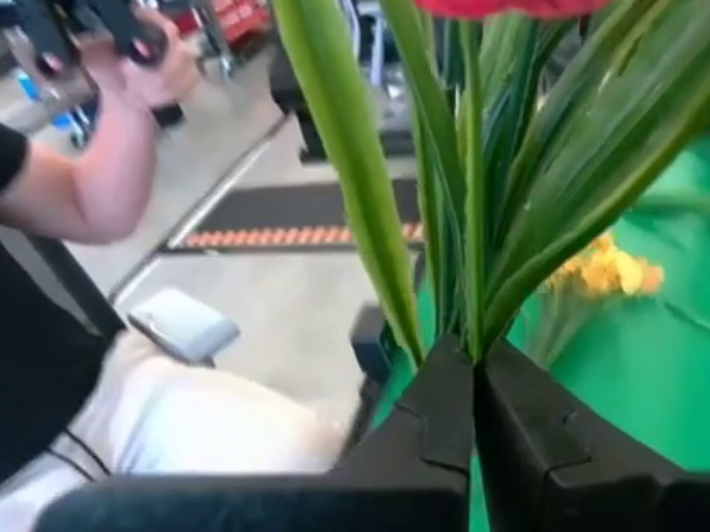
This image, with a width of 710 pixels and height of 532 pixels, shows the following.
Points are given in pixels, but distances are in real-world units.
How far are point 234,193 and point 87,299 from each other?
2065mm

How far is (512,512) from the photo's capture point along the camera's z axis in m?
0.075

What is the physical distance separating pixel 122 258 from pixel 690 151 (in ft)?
8.268

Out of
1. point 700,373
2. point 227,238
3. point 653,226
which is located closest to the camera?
point 700,373

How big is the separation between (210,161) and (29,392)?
9.353ft

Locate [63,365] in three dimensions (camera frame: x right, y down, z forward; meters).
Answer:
(-0.386, 0.133, 0.774)

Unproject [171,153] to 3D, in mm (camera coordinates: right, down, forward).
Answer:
(-1182, -738, 3725)

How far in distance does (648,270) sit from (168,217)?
274.5cm

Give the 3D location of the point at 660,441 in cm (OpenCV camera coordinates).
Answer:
(22.1, 12.7, 37.2)

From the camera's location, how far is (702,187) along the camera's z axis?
599 millimetres

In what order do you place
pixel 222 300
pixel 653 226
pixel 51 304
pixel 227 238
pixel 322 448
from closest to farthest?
1. pixel 653 226
2. pixel 322 448
3. pixel 51 304
4. pixel 222 300
5. pixel 227 238

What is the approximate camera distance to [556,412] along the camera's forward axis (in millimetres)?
68

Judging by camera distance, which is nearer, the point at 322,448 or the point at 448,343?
the point at 448,343

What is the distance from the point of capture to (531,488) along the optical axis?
6.6 centimetres

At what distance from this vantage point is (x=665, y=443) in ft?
1.214

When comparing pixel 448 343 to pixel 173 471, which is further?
pixel 173 471

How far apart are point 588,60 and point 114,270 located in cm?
274.0

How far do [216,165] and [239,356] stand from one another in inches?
71.27

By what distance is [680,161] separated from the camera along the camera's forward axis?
65.4cm

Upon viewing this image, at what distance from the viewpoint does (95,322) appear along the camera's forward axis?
3.159 ft

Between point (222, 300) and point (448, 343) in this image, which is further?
point (222, 300)

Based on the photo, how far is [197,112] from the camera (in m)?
4.325

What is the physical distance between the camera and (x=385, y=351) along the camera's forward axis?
0.481 metres
